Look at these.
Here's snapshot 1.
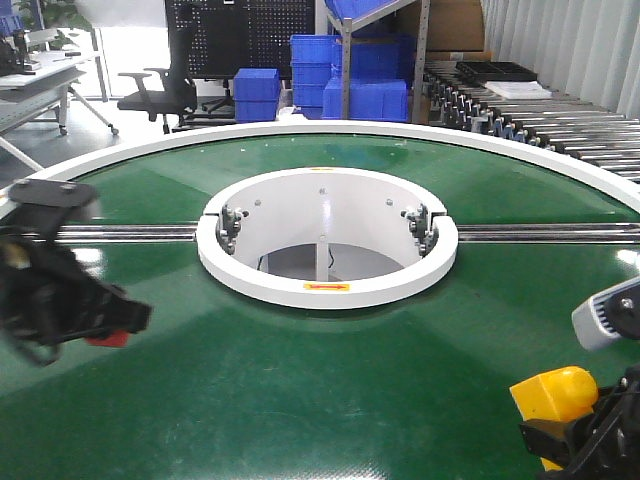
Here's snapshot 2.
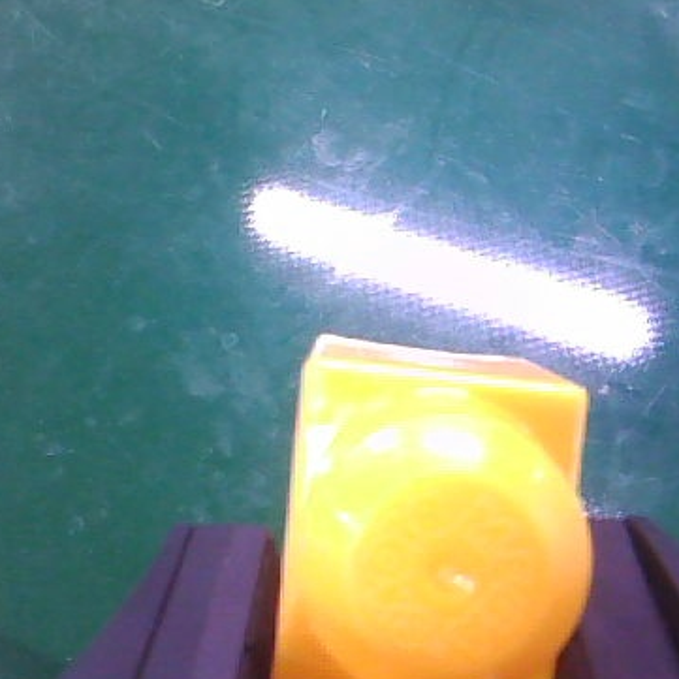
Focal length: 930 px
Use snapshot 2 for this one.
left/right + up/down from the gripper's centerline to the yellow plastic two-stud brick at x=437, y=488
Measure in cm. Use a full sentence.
Pointing the fingers straight at the yellow plastic two-stud brick at x=437, y=488 calls for a shift of 0.2 cm to the right and 2.5 cm up.

